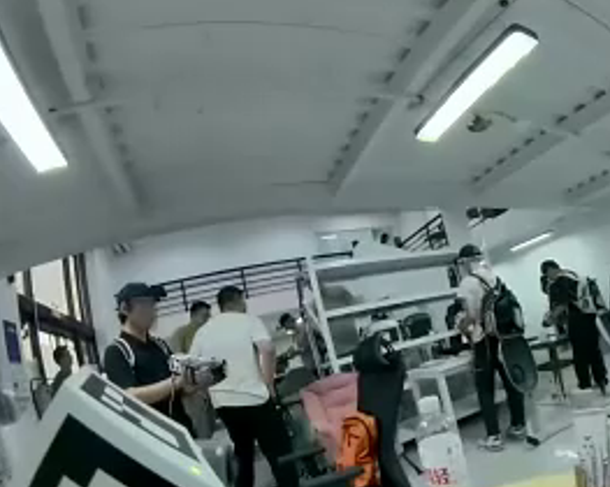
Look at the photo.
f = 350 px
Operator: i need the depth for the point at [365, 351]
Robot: ~152.6 cm
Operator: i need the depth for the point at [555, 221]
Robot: ~425.7 cm
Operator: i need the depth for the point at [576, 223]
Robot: ~417.3 cm
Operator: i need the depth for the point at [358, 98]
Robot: ~284.4 cm
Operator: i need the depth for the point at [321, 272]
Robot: ~326.8 cm
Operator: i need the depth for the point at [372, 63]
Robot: ~249.5 cm
